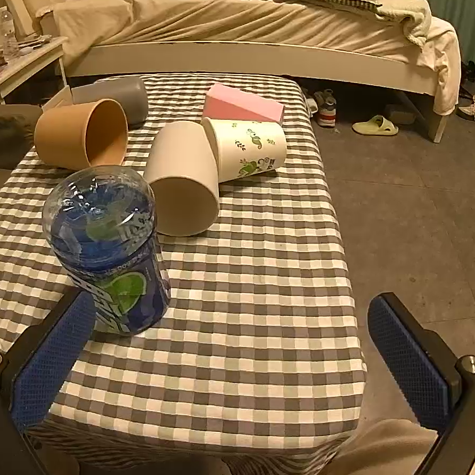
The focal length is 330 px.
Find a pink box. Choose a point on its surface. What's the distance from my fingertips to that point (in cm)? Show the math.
Where the fingertips would meet: pixel (235, 287), depth ≈ 12.9 cm
Pink box: pixel (243, 104), depth ≈ 38.5 cm
Forward = object depth - fingertip depth = 38.5 - 12.9 = 25.6 cm
Right of the fingertips ≈ 1.1 cm
Down from the fingertips ≈ -14.8 cm
Straight-line distance = √(forward² + right² + down²) = √(25.6² + 1.1² + (-14.8)²) = 29.6 cm
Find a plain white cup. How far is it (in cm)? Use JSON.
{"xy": [183, 180], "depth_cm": 25.7}
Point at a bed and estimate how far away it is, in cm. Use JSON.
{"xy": [234, 21], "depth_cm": 117.9}
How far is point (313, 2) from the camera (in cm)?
112.0
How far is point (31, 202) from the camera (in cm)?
32.4
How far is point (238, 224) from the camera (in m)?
0.310
